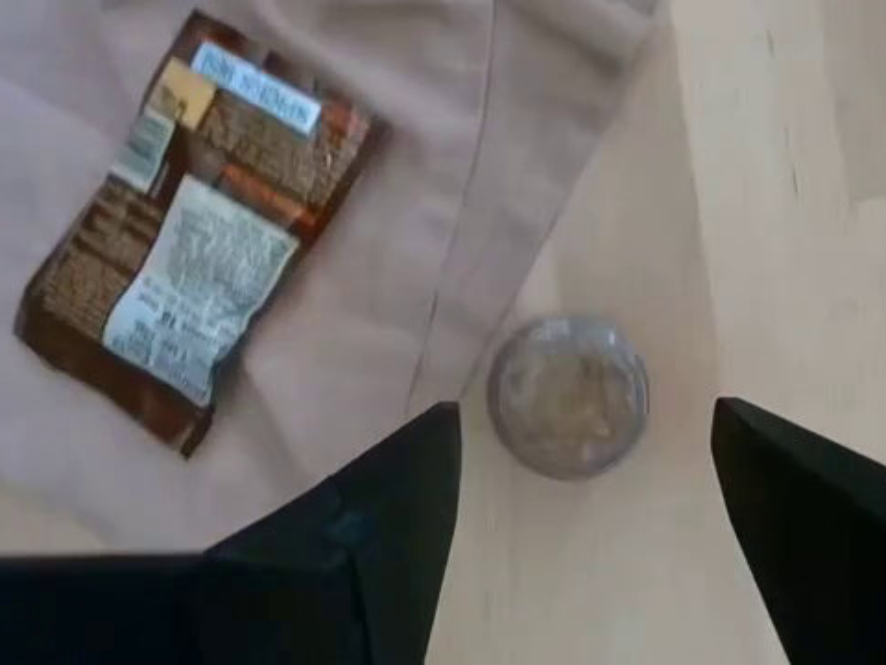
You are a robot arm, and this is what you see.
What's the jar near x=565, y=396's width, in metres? 0.038 metres
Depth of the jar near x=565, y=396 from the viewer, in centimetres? 13.8 centimetres
